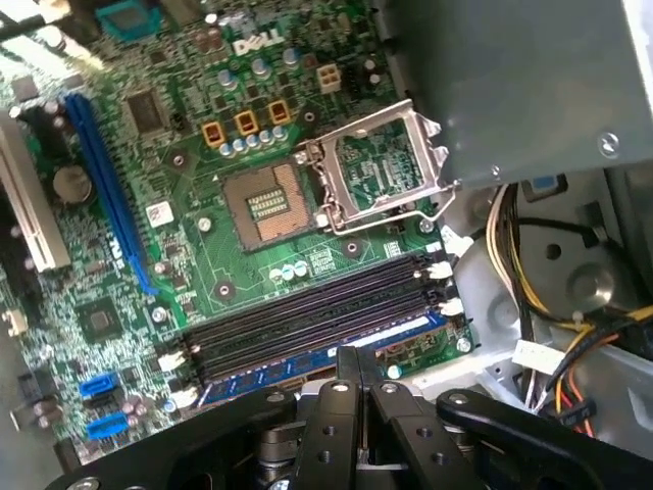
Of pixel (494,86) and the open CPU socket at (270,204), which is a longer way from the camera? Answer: the open CPU socket at (270,204)
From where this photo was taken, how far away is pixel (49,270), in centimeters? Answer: 21.9 cm
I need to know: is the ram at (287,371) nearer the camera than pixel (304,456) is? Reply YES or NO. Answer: NO
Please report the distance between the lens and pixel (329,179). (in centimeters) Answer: 21.4 cm
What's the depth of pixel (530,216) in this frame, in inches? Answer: 9.3 in
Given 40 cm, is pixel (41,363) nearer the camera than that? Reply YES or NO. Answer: YES
